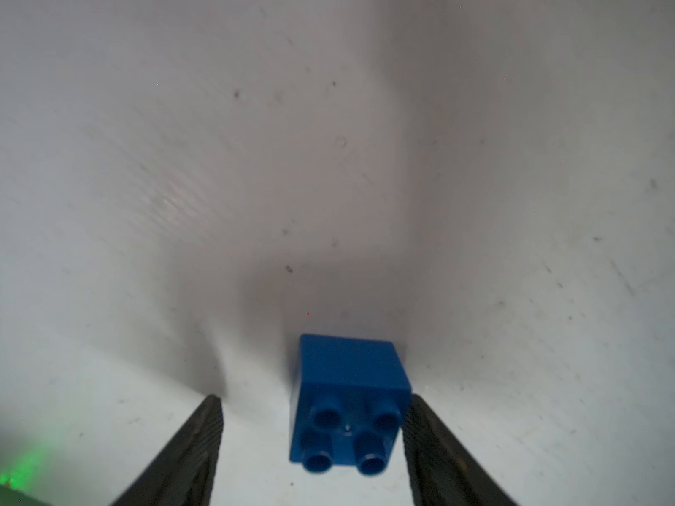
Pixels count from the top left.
- camera-to-blue square lego brick at 351,394 distance: 8.1 centimeters
- pixel 196,97 to the blue square lego brick at 351,394 straight line: 8.2 centimeters
- lens-to-pixel 625,205 distance: 9.1 centimeters
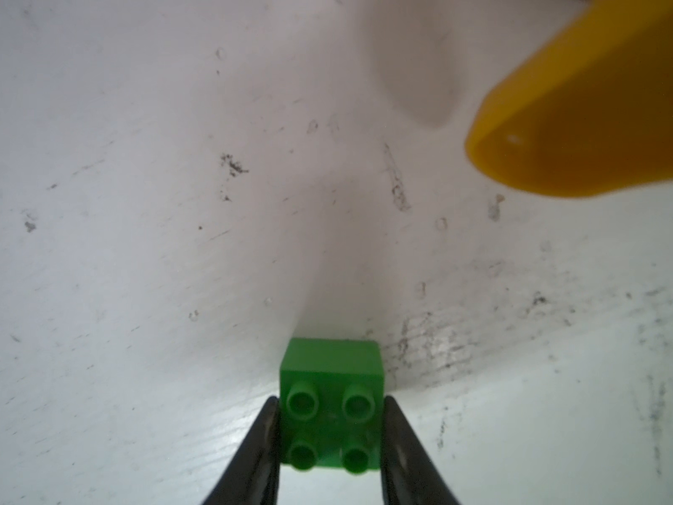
- camera-to-pixel 207,215 distance: 9.6 centimeters
- pixel 614,462 to the square green brick at 333,419 straight line: 11.0 centimeters
- lens-to-pixel 201,380 distance: 10.7 centimeters
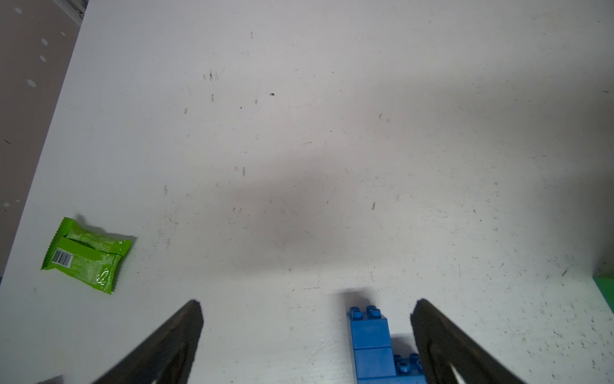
- camera-to-crinkly green packet at 87,256 distance: 23.1 centimeters
- pixel 287,307 to the crinkly green packet at 87,256 straight line: 22.1 centimeters
- lens-to-pixel 299,15 distance: 33.6 centimeters
